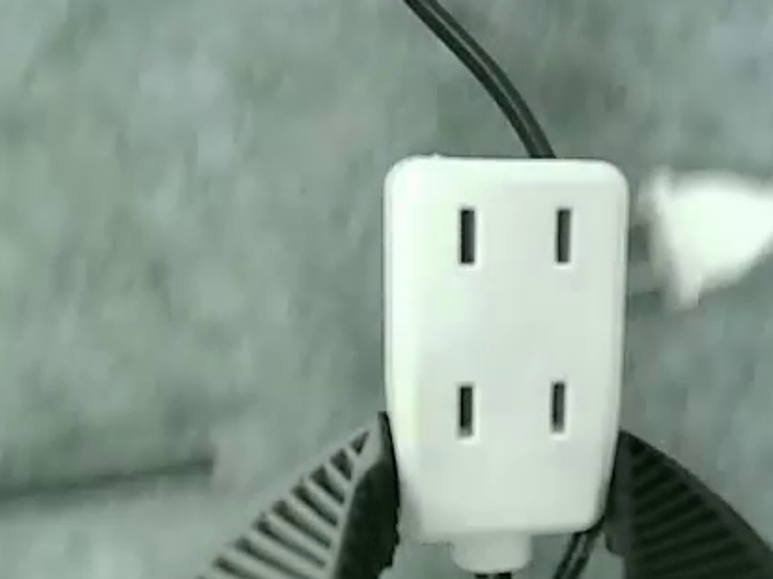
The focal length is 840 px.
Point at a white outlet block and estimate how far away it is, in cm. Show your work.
Position in the image: (505, 367)
Edge pixels: (505, 159), (505, 570)
Span in the image = 570 − 159 = 411 px
Real span ≈ 5.5 cm
Depth = focal length × real span / span in the image = 840 × 5.5 / 411 = 11.2 cm
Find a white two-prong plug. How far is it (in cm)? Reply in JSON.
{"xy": [749, 215], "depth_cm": 16.0}
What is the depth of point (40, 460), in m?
0.148
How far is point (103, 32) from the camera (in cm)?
15.4
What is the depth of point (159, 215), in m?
0.154
